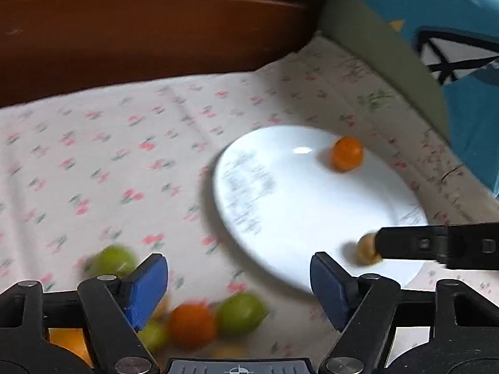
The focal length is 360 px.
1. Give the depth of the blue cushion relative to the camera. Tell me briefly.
27.0 centimeters from the camera.
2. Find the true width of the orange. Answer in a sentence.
I'd put it at 3.6 centimeters.
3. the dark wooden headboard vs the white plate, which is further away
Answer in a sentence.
My answer is the dark wooden headboard.
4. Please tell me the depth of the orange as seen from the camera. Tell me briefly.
Approximately 36.0 centimeters.
